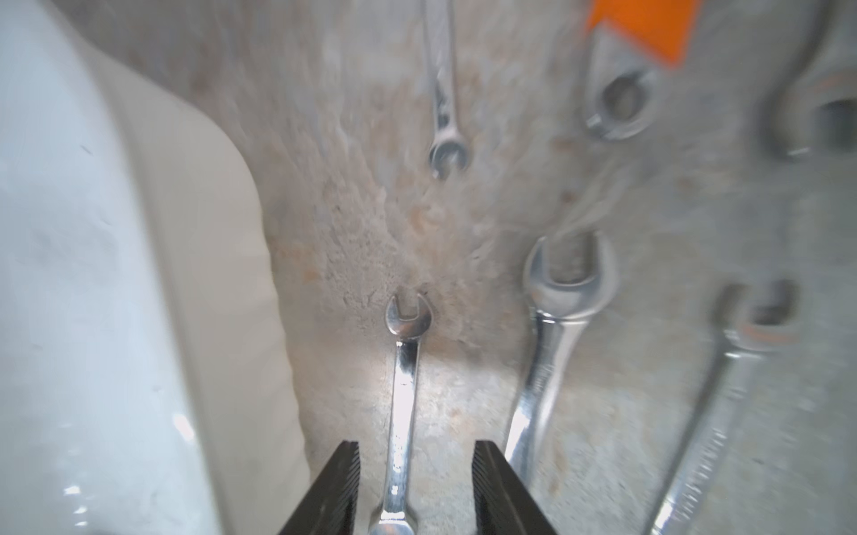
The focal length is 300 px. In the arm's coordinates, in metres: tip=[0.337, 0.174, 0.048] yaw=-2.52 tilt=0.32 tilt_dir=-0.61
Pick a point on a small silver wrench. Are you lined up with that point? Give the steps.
Small silver wrench: at (401, 371)
Going straight down, the gripper lands at: (430, 385)
Offset right in the image ≈ -0.013 m
Offset up in the image ≈ 0.006 m
Image right, in the arm's axes = (cos(yaw), sin(yaw)) = (cos(-2.52), sin(-2.52)) = (-0.813, -0.582)
Image up, in the arm's axes = (-sin(yaw), cos(yaw)) = (0.582, -0.813)
Move = offset right × image right + offset up × image up = -0.013 × (-0.813, -0.582) + 0.006 × (0.582, -0.813) = (0.014, 0.003) m
New position = tip + move = (0.337, 0.174) + (0.014, 0.003) = (0.351, 0.177) m
Length of the move = √(0.014² + 0.003²) = 0.014 m
Lined up (within 0.02 m)? 0.014 < 0.02, so yes
